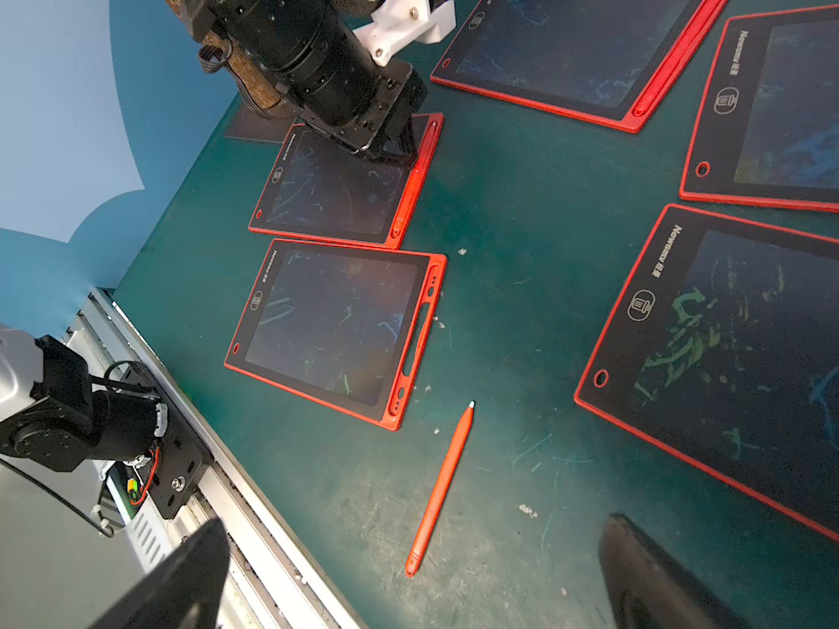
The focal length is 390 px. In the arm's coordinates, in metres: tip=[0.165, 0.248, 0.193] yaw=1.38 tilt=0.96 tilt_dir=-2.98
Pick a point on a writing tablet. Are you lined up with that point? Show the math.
Writing tablet: pixel (330, 185)
Spot straight below the gripper: (536, 523)
Offset right in the image: about -0.185 m
Offset up in the image: about 0.320 m
Image right, in the arm's axes = (cos(yaw), sin(yaw)) = (cos(1.38), sin(1.38)) = (0.190, 0.982)
Image up, in the arm's axes = (-sin(yaw), cos(yaw)) = (-0.982, 0.190)
Move = offset right * image right + offset up * image up = -0.185 * (0.190, 0.982) + 0.320 * (-0.982, 0.190) = (-0.349, -0.121) m
Target = tip + move = (0.165, 0.248) + (-0.349, -0.121) = (-0.184, 0.127) m
Distance to move = sqrt((-0.349)^2 + (-0.121)^2) = 0.369 m
Lined up (within 0.02 m)? 0.369 >= 0.02, so no
